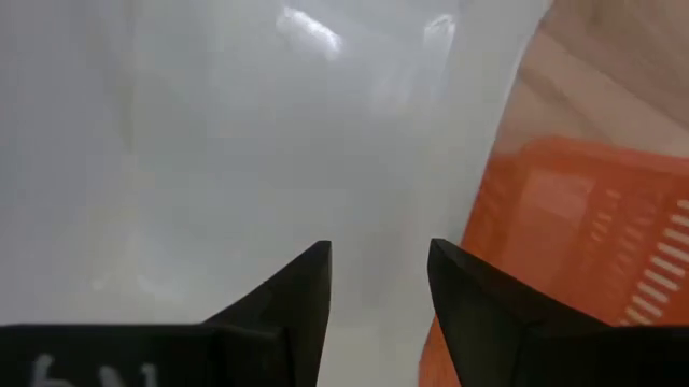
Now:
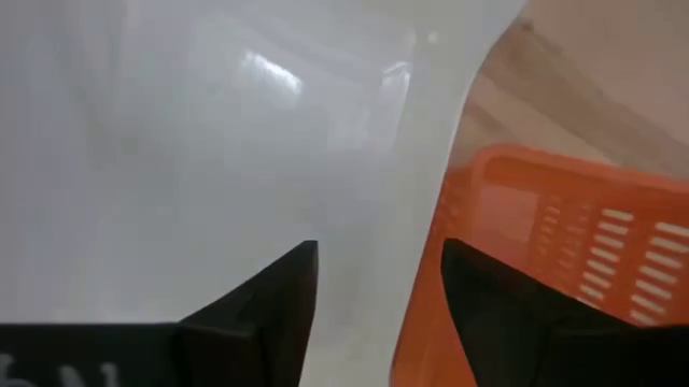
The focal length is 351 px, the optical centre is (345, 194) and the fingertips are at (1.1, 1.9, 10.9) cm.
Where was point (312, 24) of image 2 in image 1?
out of view
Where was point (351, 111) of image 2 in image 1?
[391, 71]
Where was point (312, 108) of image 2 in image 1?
[350, 67]
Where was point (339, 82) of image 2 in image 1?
[380, 38]
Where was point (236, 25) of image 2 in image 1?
out of view
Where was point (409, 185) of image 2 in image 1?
[449, 160]
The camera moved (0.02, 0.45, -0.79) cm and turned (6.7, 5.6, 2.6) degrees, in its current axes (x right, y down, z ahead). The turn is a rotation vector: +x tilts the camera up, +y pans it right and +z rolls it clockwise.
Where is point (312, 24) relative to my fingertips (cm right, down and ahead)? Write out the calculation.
Same point in image 1: out of view, so can't triangulate
Estimated depth ≈ 15.9 cm
Right of the camera = (x − centre x) × depth ÷ focal length = (312 − 345) × 15.9 ÷ 351 = -1.5 cm
Down from the camera = (y − centre y) × depth ÷ focal length = (24 − 194) × 15.9 ÷ 351 = -7.7 cm
From the fingertips = (right, down, depth) − fingertips = (-1.5, -7.7, 15.9) − (1.1, 1.9, 10.9) = (-2.6, -9.6, 5.0) cm
Between the fingers? no
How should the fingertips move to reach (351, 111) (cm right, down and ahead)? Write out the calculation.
Same point in image 1: (391, 71)
Lens distortion: small
Without the rotation = (391, 71) rotated by (-6.7, -5.6, -2.6) degrees = (351, 115)
Parallax in y = 115 − 111 = 4 px, too small to triangulate
Estimated depth ≈ 16.8 cm
Right of the camera = (x − centre x) × depth ÷ focal length = (351 − 345) × 16.8 ÷ 351 = 0.3 cm
Down from the camera = (y − centre y) × depth ÷ focal length = (111 − 194) × 16.8 ÷ 351 = -4.0 cm
From the fingertips = (right, down, depth) − fingertips = (0.3, -4.0, 16.8) − (1.1, 1.9, 10.9) = (-0.8, -5.9, 5.9) cm
Between the fingers? no
